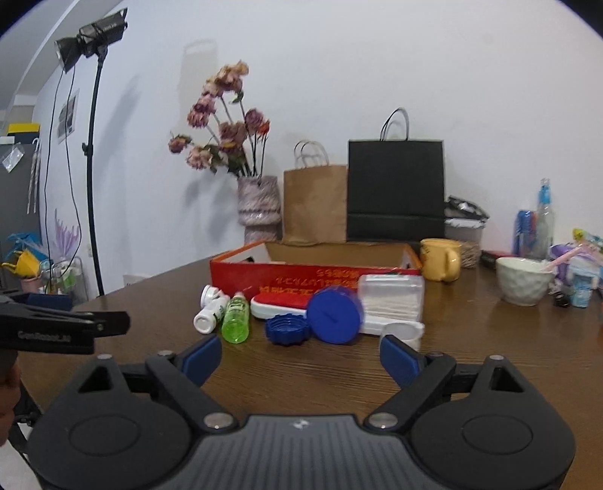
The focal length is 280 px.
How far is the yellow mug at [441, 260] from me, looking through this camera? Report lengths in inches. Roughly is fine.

21 inches

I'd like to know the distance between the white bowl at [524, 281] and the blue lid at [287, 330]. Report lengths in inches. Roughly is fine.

15 inches

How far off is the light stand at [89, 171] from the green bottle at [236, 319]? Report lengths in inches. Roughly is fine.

36 inches

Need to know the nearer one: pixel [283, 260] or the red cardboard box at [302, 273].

the red cardboard box at [302, 273]

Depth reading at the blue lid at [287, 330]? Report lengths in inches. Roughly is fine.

12 inches

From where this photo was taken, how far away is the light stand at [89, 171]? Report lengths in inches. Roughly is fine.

29 inches

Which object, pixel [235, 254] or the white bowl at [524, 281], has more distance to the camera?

pixel [235, 254]

